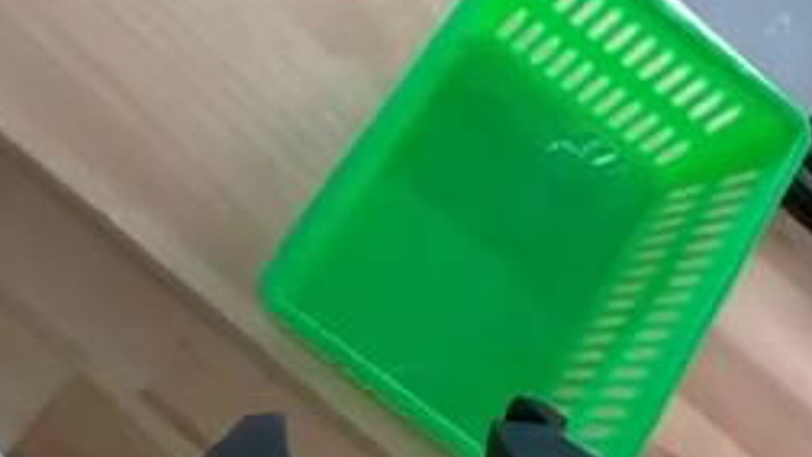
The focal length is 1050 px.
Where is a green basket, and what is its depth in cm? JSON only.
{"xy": [520, 242], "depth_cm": 37.0}
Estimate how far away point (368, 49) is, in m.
0.369
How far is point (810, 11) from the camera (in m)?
1.608
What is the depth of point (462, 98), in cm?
37.7
